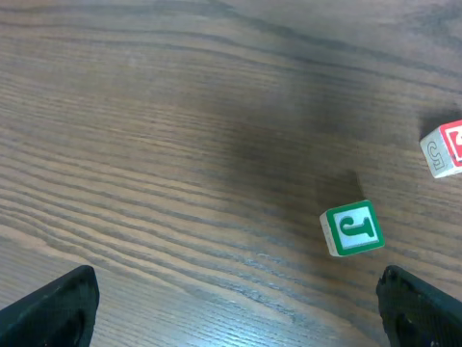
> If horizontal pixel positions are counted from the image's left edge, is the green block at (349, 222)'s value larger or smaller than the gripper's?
Larger.
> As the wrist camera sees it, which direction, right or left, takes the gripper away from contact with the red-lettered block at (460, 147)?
Left.
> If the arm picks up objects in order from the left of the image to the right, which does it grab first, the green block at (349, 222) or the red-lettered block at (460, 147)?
The green block.
